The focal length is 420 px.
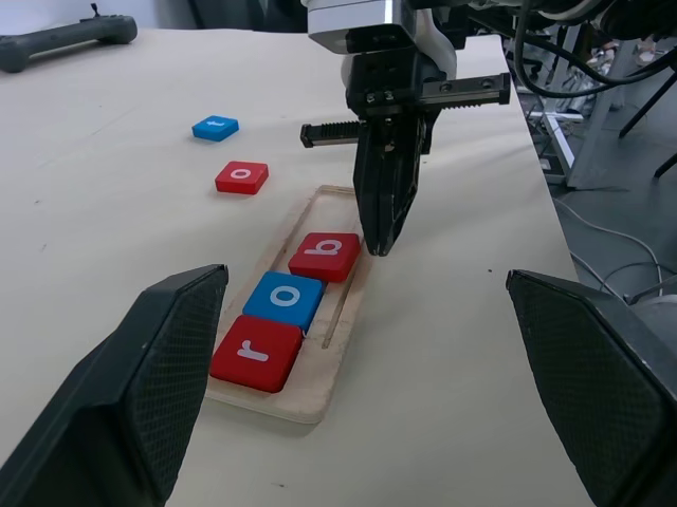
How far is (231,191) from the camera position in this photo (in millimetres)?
277

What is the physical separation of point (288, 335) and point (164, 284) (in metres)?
0.09

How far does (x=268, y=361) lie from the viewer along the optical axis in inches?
5.98

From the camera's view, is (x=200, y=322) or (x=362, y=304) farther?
(x=362, y=304)

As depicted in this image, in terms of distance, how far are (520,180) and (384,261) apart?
115 millimetres

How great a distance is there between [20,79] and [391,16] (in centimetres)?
55.3

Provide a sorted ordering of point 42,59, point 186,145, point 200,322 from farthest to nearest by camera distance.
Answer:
point 42,59 > point 186,145 > point 200,322

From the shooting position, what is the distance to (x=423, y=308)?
0.19m

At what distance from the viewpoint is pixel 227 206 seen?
0.27 metres

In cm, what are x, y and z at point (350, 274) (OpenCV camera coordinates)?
(0.5, 0.8, 19.8)

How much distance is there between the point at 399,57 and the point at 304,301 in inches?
5.21

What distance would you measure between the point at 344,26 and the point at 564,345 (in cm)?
15.3

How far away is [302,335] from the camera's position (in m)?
0.17

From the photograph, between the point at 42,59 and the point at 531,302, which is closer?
the point at 531,302

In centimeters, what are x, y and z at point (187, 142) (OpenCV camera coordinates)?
(-13.0, -9.8, 35.4)

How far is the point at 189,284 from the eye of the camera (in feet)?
0.26

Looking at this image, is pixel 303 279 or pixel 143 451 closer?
pixel 143 451

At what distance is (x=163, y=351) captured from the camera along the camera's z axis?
0.07m

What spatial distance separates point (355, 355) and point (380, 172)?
0.304 ft

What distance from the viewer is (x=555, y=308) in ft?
0.27

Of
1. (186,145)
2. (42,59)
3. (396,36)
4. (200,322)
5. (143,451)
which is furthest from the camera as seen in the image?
(42,59)

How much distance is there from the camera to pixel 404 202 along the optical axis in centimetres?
20.8

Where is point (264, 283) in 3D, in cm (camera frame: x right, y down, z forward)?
(-3.4, 1.2, 18.7)
